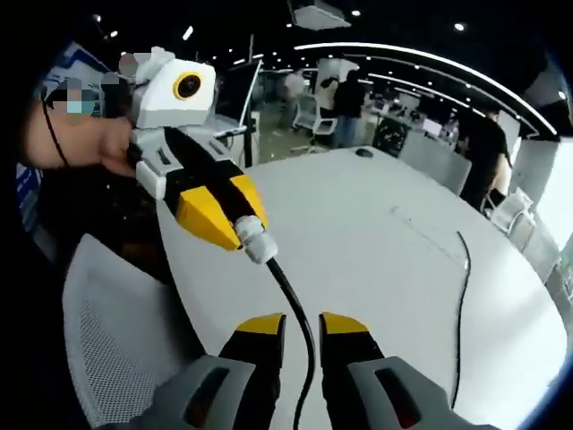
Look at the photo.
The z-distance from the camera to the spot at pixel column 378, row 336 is 9.7 inches.
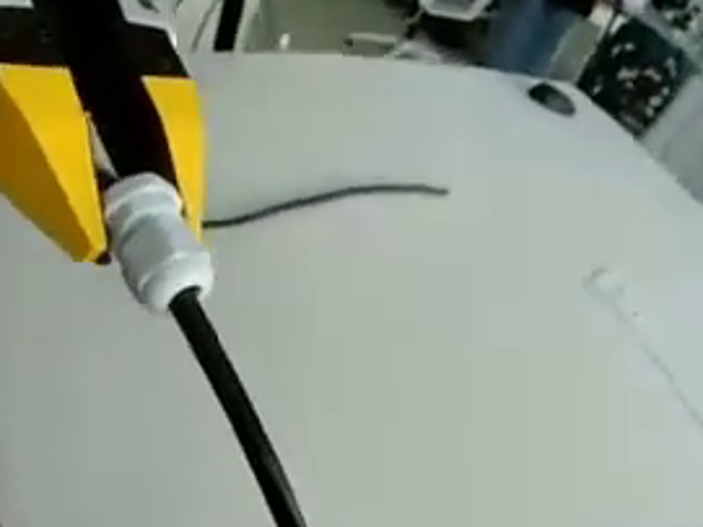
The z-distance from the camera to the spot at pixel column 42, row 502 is 8.9 inches.
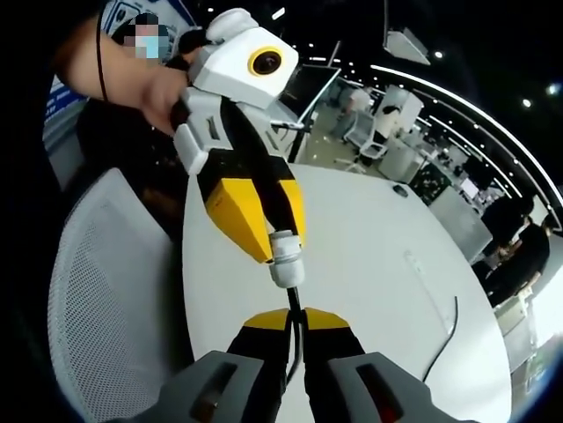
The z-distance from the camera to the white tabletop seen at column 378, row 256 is 17.7 inches.
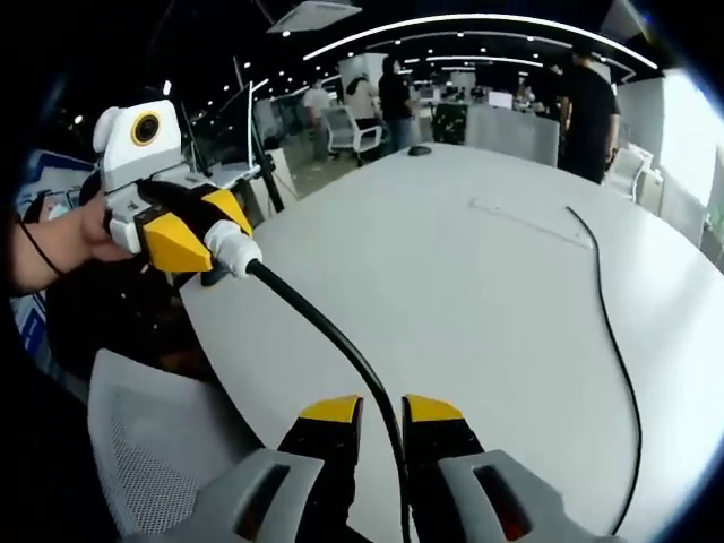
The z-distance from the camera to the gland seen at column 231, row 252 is 3.9 inches.
